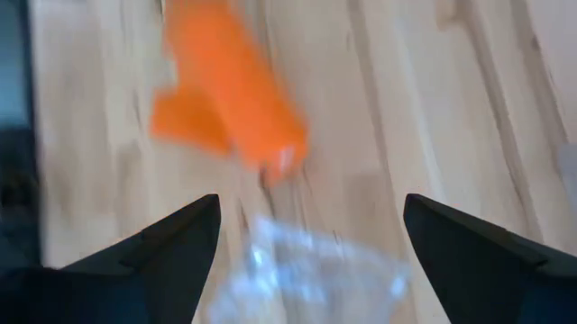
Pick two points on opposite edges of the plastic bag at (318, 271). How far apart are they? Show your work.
Physical size ≈ 17.4 cm
Edge pixels: (236, 271), (407, 271)
Size in the image = 407 − 236 = 171 px
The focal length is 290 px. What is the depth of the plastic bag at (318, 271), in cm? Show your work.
Depth = focal length × physical size ÷ size in the image = 290 × 17.4 ÷ 171 = 29.5 cm
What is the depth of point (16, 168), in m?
0.329
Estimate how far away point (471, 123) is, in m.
0.289
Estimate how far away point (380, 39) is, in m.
0.313
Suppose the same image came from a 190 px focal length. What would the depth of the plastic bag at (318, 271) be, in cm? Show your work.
Depth = focal length × physical size ÷ size in the image = 190 × 17.4 ÷ 171 = 19.3 cm
